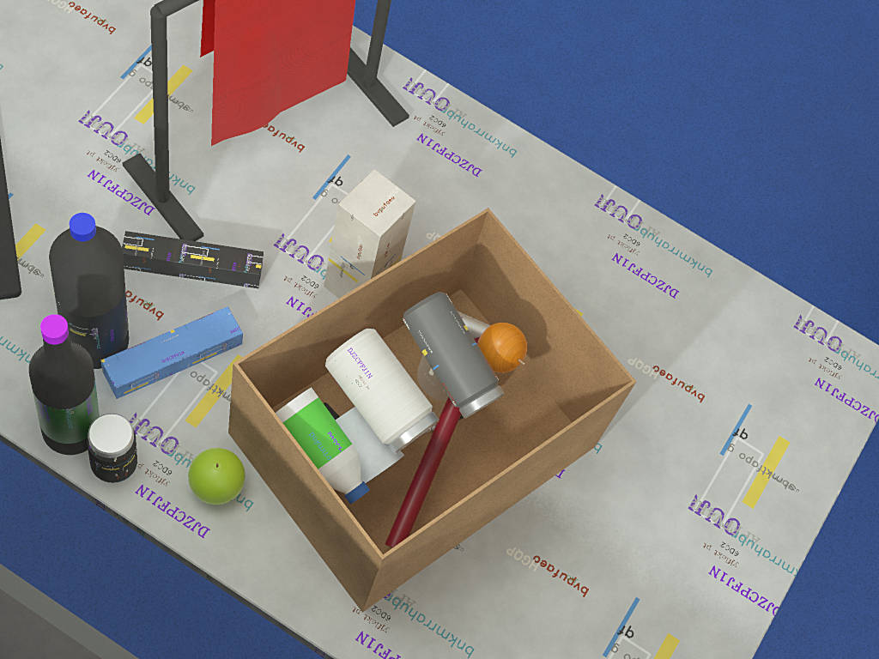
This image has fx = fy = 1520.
A string stretched from the box at (172, 352) to the bottle at (63, 389) would measure 0.8 feet.
The camera is separated from the jar at (452, 353) by 6.2 feet.
Looking through the camera, the box at (172, 352) is about 6.6 feet away.
The camera is separated from pixel (289, 481) by 6.2 feet.
The estimated distance from the jar at (452, 353) to pixel (452, 163) is 1.5 feet.
